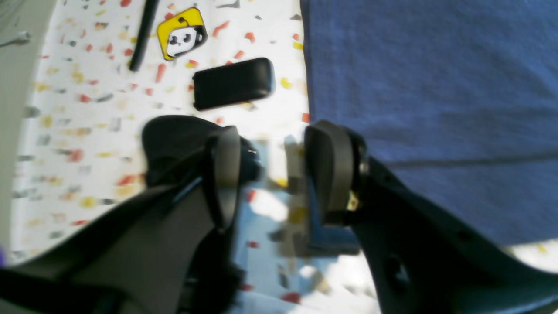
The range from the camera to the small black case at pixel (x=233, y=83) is 20.6 cm.
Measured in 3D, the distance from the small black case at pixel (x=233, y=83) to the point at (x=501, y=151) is 20.1 cm.
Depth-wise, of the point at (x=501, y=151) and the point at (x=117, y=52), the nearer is the point at (x=501, y=151).
